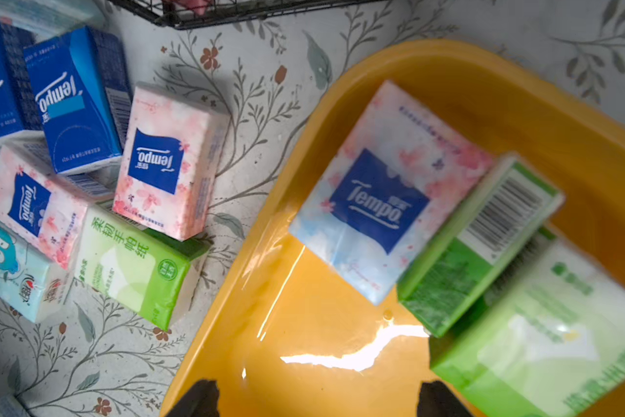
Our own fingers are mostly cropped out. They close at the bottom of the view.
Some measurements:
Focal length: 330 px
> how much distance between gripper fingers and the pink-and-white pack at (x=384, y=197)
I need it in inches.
The gap between the jaw tips and the pink-and-white pack at (x=384, y=197) is about 2.9 inches.
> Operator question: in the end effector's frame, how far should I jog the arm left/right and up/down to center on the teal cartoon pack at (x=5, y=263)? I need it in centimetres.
Aligning the claw with the teal cartoon pack at (x=5, y=263) in the gripper's frame takes 22.4 centimetres left and 4.6 centimetres down.
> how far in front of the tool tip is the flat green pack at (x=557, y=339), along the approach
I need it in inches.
Along where the gripper points, the separation between its tips and the flat green pack at (x=557, y=339) is 1.2 inches.
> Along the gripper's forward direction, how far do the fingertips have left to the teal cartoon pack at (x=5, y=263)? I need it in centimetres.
The gripper's remaining advance to be level with the teal cartoon pack at (x=5, y=263) is 12.6 centimetres.
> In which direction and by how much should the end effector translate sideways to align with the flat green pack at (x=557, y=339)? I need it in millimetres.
The horizontal offset in the image from the tool tip to the flat green pack at (x=557, y=339) is 90 millimetres right.
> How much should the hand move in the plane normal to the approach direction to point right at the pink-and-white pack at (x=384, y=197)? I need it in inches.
The sideways and vertical offset from the gripper's axis to the pink-and-white pack at (x=384, y=197) is 1.0 inches right and 1.2 inches up.
